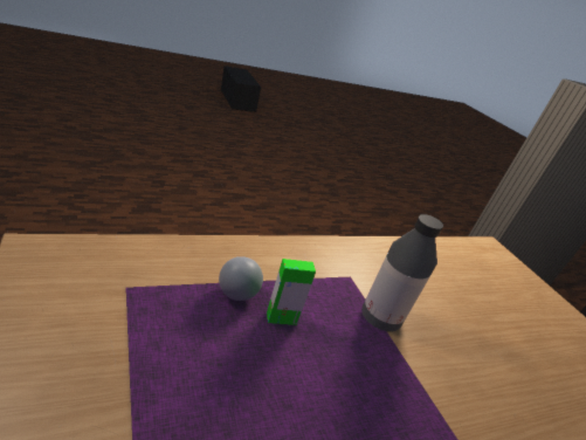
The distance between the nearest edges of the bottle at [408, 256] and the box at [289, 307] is 10.1 cm.
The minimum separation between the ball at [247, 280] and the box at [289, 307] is 1.9 cm.
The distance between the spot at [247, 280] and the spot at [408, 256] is 19.7 cm.
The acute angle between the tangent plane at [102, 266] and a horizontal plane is 0 degrees.
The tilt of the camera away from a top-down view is 60 degrees.
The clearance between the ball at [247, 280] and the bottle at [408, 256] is 14.7 cm.
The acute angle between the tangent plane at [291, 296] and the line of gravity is 0 degrees.
